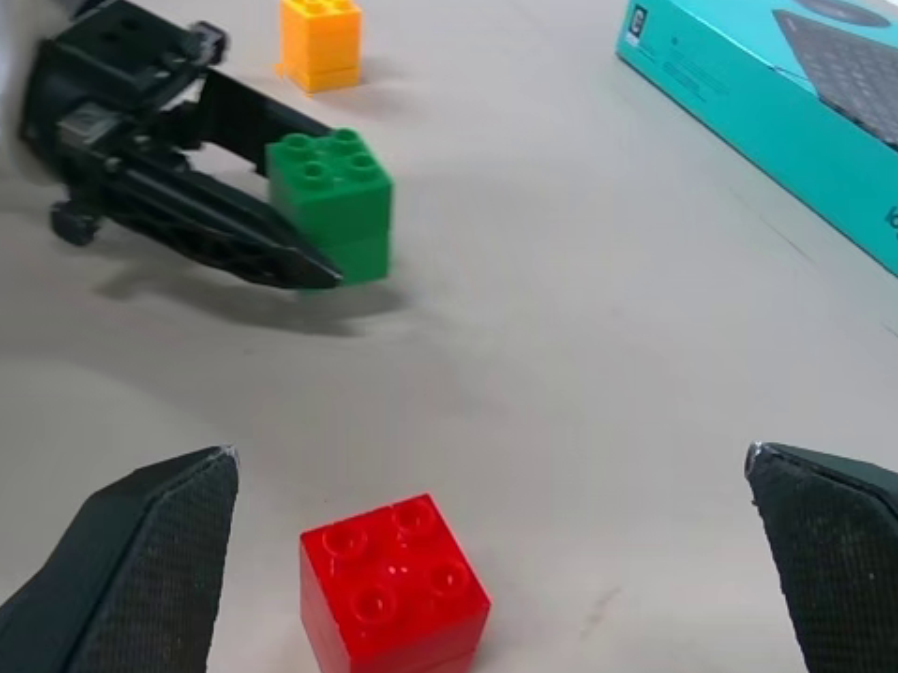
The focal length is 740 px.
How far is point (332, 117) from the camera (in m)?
0.351
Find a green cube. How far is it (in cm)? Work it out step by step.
Position in the image: (330, 188)
Edge pixels: (326, 138), (338, 263)
Apparent size = sqrt((338 - 326)^2 + (263 - 138)^2) = 126 px
Physical size: about 3.8 cm
Depth = focal length * physical size / apparent size = 740 * 3.8 / 126 = 22.3 cm
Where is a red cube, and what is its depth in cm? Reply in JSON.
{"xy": [392, 600], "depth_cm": 13.9}
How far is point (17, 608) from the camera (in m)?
0.062
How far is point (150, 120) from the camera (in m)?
0.218
